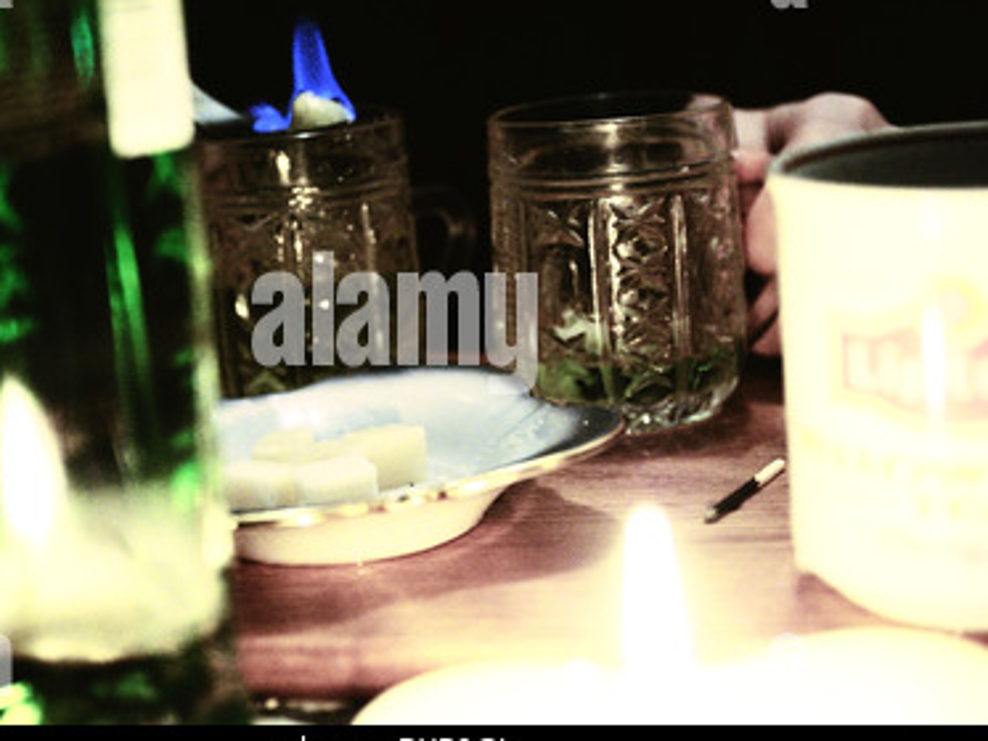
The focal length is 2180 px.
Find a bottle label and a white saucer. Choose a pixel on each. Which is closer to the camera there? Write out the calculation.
Bottle label: pixel (144, 48), depth ≈ 49.1 cm
White saucer: pixel (456, 461), depth ≈ 62.5 cm
Comparison: 49.1 < 62.5
Answer: bottle label
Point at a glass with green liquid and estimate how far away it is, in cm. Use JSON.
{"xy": [626, 250], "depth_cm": 67.3}
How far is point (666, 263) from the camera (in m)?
0.679
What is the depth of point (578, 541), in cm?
57.0
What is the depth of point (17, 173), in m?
0.480
